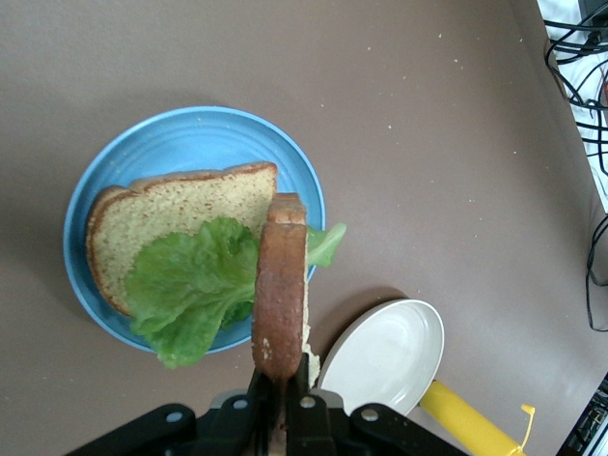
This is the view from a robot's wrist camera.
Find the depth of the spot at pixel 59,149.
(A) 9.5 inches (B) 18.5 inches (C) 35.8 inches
(A) 9.5 inches
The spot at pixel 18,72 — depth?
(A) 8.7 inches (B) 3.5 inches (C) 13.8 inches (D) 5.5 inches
(A) 8.7 inches
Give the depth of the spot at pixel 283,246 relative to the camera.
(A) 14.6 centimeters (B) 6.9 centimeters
(A) 14.6 centimeters
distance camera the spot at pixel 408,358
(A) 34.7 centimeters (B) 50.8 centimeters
(B) 50.8 centimeters
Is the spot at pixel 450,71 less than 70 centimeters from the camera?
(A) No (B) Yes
(B) Yes
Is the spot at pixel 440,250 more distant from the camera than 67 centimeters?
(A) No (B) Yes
(A) No
